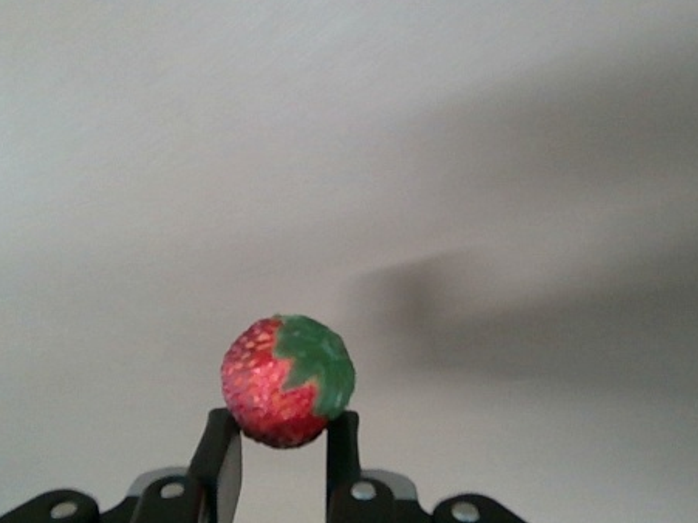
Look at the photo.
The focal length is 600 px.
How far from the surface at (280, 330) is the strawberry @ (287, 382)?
0.6 inches
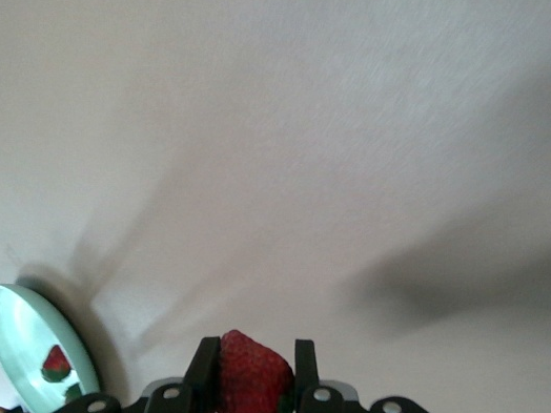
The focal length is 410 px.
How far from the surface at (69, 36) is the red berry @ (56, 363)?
13.1 inches
